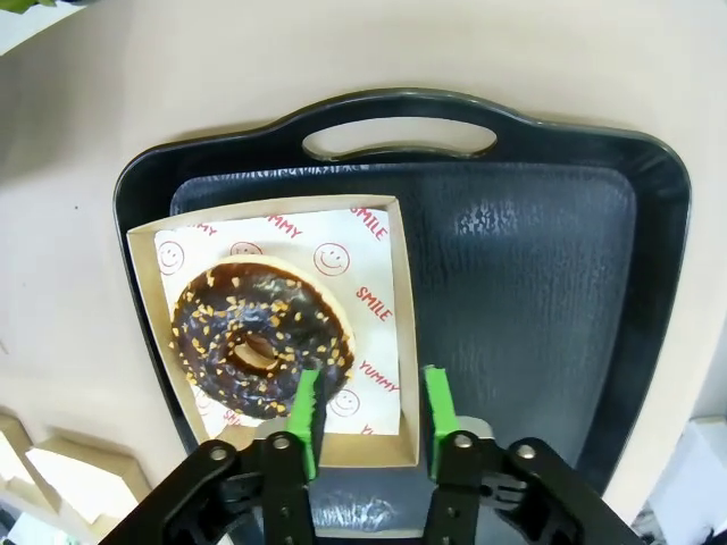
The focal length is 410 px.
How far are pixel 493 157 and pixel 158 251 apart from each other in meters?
0.167

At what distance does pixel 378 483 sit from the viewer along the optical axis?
269 mm

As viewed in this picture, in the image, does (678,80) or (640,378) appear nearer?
(678,80)

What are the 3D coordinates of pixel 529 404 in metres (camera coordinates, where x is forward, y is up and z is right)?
(0.233, -0.075, 0.102)

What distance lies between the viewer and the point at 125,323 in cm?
24.3

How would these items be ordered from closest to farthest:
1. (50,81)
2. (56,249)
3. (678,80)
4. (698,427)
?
1. (678,80)
2. (50,81)
3. (56,249)
4. (698,427)

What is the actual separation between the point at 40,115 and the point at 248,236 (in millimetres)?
179

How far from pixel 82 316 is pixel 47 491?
29.5 cm

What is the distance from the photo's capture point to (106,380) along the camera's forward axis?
26.7 cm

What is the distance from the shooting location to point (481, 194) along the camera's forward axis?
18.9 cm

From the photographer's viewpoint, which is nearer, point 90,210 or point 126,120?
point 126,120

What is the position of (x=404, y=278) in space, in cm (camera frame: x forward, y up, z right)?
(18.9, 0.2, 1.8)

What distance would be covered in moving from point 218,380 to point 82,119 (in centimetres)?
17.5

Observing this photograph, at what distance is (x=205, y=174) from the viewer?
193 millimetres

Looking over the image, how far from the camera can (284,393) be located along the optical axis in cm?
19.8

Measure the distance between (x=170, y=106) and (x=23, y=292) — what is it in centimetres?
20.4

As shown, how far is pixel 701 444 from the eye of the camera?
118.1 cm

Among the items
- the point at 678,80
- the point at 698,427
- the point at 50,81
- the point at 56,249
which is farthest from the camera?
the point at 698,427

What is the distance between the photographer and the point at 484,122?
152 mm

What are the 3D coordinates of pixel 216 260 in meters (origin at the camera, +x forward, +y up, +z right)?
(0.187, 0.010, -0.070)

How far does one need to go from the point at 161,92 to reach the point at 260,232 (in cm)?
9.9

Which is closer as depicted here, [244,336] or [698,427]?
[244,336]

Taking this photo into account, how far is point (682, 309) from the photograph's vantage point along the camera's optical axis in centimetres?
20.5
